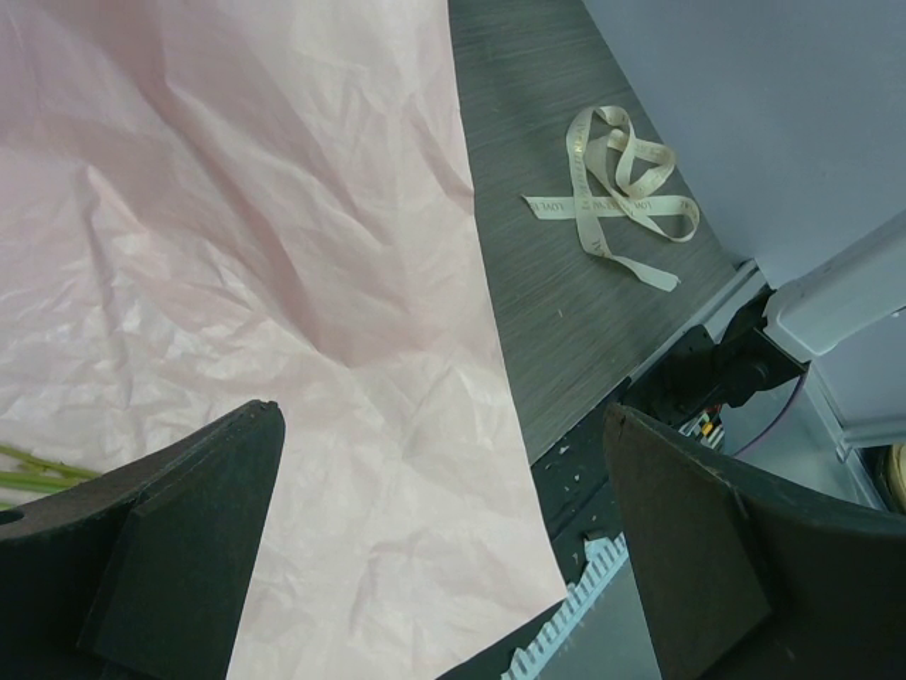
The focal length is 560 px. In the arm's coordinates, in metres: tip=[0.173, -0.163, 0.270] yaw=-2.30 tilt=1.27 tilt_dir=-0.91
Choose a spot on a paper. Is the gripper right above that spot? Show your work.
Paper: at (237, 223)
Spot straight below the gripper: (238, 488)
Error right in the image ≈ -0.029 m
Error up in the image ≈ 0.166 m
Image right, in the arm's axes = (cos(yaw), sin(yaw)) = (cos(-2.30), sin(-2.30)) = (-0.666, -0.746)
Image up, in the arm's axes = (-sin(yaw), cos(yaw)) = (0.746, -0.666)
Move = error right × image right + error up × image up = -0.029 × (-0.666, -0.746) + 0.166 × (0.746, -0.666) = (0.143, -0.089) m
Goal = tip + move = (0.173, -0.163) + (0.143, -0.089) = (0.316, -0.252) m
Distance to move = √(0.143² + (-0.089)²) = 0.168 m
Lined up (within 0.02 m)? 0.168 ≥ 0.02, so no
